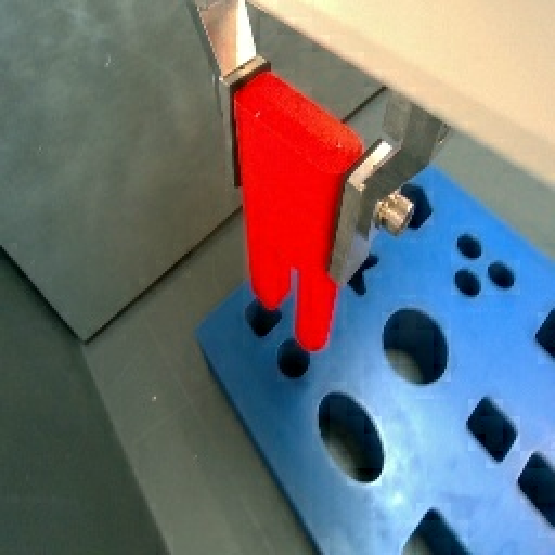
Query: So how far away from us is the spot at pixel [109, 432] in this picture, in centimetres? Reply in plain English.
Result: From where the picture was taken, the spot at pixel [109, 432] is about 25.5 centimetres away.
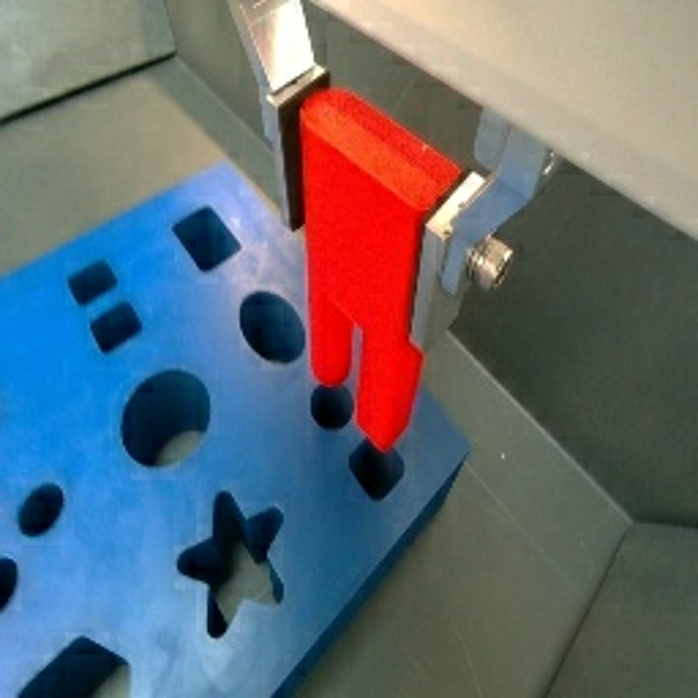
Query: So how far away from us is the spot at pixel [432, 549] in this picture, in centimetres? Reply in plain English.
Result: From where the picture was taken, the spot at pixel [432, 549] is about 23.8 centimetres away.
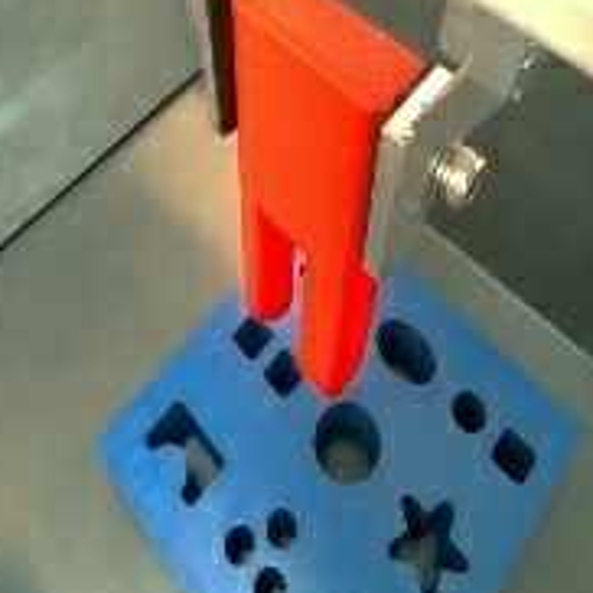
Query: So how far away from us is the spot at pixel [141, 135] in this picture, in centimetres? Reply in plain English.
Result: From where the picture was taken, the spot at pixel [141, 135] is about 52.9 centimetres away.
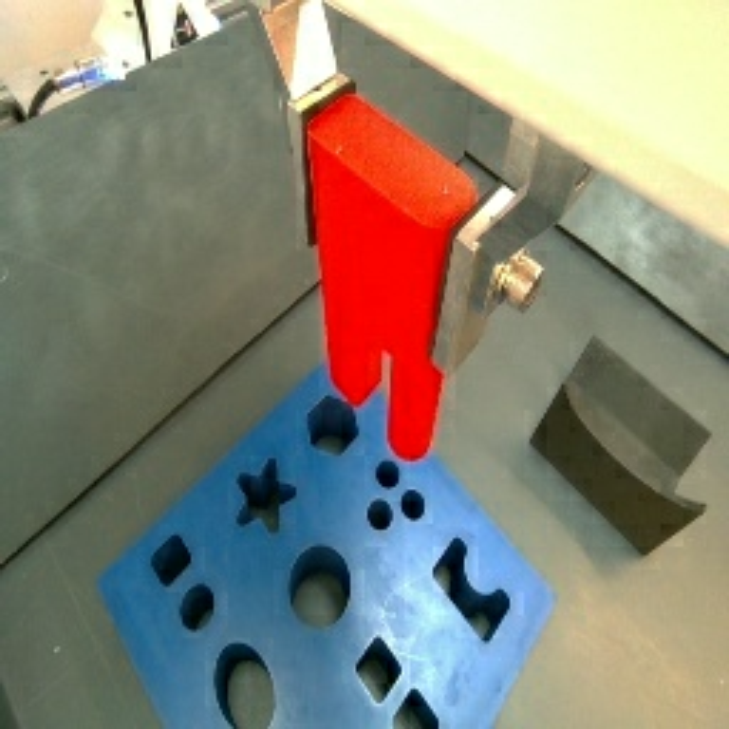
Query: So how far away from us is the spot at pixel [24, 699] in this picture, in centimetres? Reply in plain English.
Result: From where the picture was taken, the spot at pixel [24, 699] is about 30.9 centimetres away.
